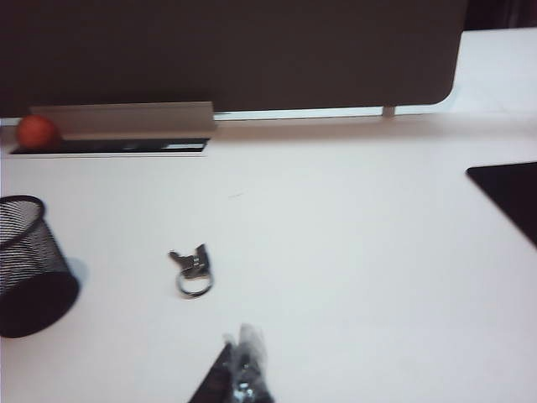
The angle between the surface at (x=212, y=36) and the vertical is 4 deg.
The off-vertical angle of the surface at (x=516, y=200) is 89 deg.
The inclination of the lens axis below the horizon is 32 deg.
